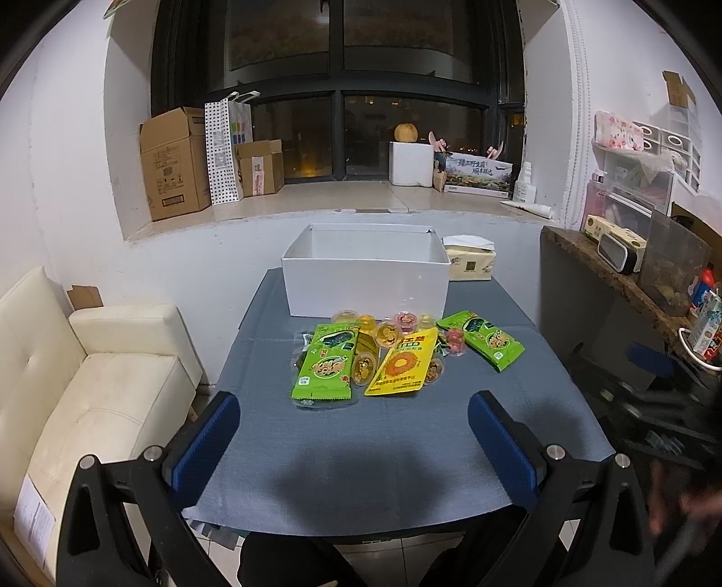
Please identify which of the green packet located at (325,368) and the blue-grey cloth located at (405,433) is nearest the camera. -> the blue-grey cloth
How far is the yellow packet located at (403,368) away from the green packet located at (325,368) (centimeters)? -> 10.5 cm
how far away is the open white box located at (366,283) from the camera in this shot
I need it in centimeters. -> 46.7 cm
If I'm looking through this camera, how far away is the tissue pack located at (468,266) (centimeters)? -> 60.4 cm
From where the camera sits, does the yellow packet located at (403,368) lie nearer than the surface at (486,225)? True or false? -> true
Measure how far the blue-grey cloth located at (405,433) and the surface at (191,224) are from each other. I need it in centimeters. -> 77.8 cm
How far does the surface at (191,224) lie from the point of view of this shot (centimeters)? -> 68.8 cm
